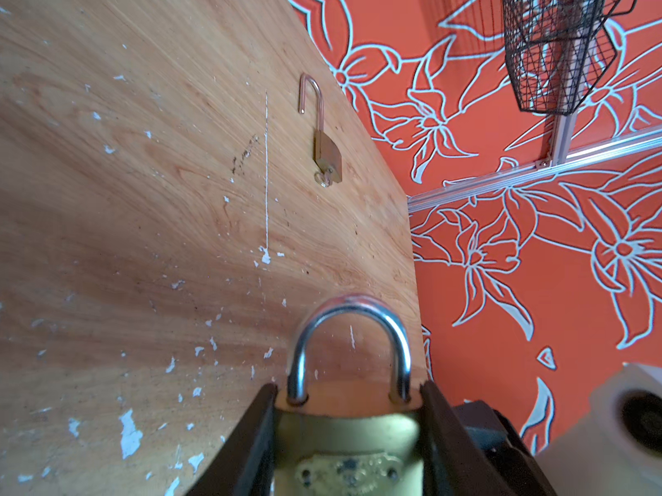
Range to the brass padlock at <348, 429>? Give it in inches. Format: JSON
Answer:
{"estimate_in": 3.0}
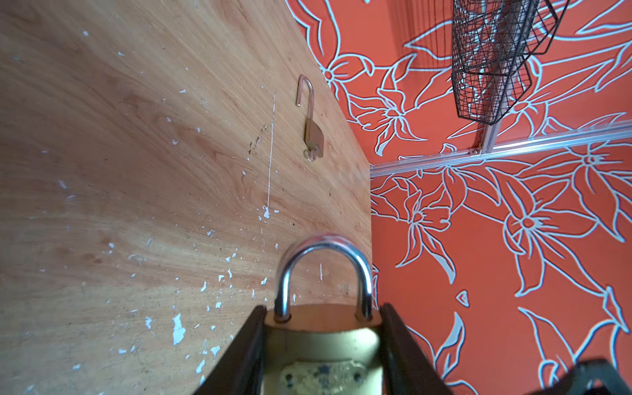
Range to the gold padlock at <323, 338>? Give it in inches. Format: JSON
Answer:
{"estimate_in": 3.0}
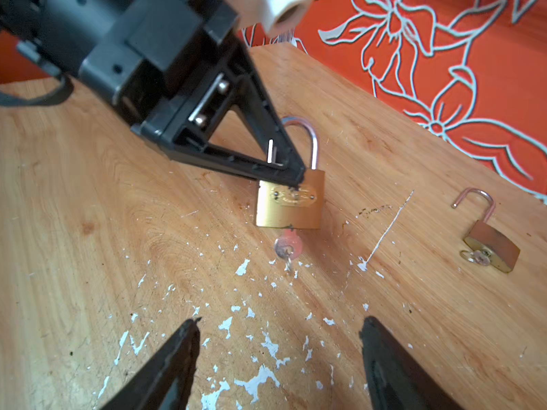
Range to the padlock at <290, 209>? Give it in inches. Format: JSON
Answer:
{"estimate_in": 6.0}
